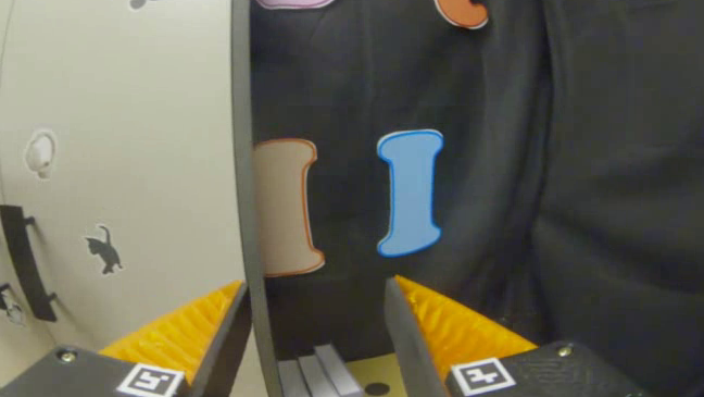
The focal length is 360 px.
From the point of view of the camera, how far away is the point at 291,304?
2.366ft

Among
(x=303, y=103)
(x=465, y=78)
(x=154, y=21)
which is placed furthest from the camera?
(x=465, y=78)

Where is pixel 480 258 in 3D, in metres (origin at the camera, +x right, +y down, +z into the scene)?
(0.318, 0.177, 0.818)

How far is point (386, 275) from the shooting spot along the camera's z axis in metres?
0.767

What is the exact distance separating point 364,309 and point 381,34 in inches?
26.65

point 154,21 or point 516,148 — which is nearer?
point 154,21

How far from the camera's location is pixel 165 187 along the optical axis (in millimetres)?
267

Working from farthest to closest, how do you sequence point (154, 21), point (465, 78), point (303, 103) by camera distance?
point (465, 78)
point (303, 103)
point (154, 21)

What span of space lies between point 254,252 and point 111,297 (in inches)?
6.32

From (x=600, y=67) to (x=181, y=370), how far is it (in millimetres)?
913

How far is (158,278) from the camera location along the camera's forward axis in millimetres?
283

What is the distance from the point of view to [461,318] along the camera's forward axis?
118mm

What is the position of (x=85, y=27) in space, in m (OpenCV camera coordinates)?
(-0.243, -0.166, 0.211)

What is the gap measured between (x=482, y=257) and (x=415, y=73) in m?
0.520

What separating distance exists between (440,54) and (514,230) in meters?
0.514

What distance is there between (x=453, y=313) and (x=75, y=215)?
0.313 metres

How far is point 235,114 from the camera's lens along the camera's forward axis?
0.890 feet

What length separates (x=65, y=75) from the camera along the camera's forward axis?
216mm

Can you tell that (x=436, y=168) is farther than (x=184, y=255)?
Yes

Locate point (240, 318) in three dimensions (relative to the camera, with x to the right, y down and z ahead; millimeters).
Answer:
(-43, 57, 130)

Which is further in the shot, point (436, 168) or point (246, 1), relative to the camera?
point (436, 168)

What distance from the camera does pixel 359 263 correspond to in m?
0.739

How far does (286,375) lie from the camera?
0.491m
